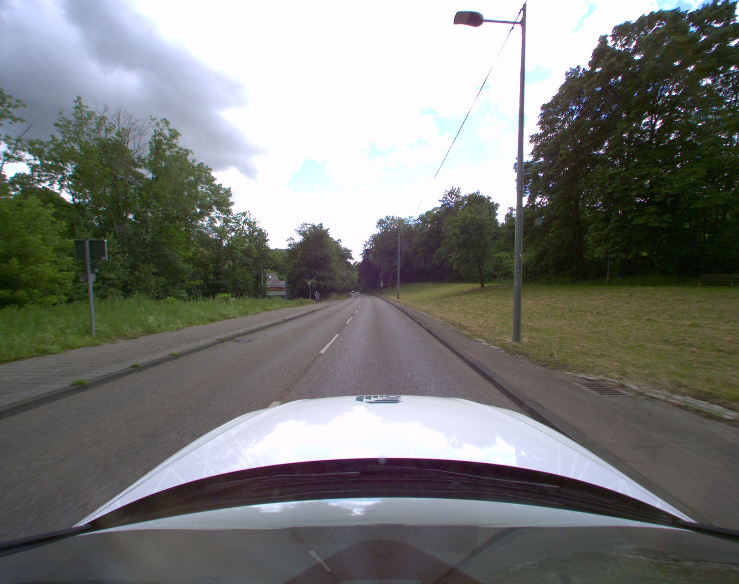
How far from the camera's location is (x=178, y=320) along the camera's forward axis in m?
11.1

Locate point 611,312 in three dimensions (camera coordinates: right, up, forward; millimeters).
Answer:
(8175, -750, 9538)

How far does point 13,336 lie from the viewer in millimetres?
6832

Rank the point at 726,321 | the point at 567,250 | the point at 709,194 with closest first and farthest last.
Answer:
the point at 726,321 → the point at 709,194 → the point at 567,250

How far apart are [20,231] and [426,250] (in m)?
60.4

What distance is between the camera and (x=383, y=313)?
1792cm

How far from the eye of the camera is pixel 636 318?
837 cm

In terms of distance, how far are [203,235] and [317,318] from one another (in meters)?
34.3

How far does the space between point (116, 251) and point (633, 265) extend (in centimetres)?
4257

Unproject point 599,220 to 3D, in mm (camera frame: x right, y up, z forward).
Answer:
(15719, 4836, 19343)

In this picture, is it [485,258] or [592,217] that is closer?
[592,217]

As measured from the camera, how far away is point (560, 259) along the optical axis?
3134 cm

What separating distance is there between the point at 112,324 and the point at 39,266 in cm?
1537

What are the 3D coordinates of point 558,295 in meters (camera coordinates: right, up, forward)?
(10.17, -0.26, 15.27)

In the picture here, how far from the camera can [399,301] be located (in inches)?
1301

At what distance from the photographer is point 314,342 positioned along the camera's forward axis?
8281 mm

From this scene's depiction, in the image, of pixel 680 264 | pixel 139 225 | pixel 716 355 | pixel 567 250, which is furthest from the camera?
pixel 139 225

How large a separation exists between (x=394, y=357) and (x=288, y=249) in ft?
213

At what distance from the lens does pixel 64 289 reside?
18222 mm

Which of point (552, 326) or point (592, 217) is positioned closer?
point (552, 326)

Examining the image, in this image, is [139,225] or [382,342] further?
[139,225]

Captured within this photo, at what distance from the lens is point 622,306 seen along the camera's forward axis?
33.8 ft

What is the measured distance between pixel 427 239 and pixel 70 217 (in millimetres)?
58688
